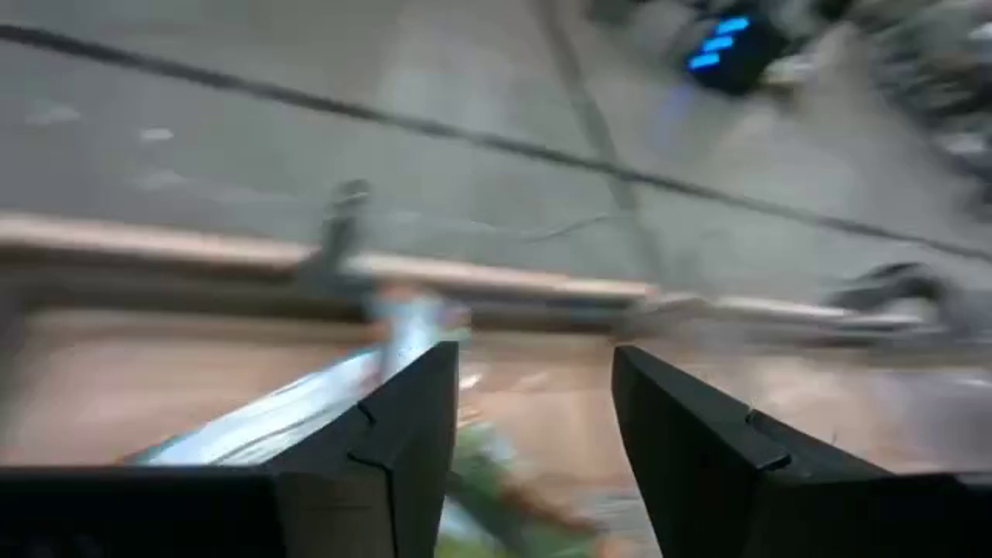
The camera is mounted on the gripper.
- Gripper-frame vertical error to the silvery-blue wrapper at (295, 419)? A rough figure will do.
- Nudge it 7 centimeters down.
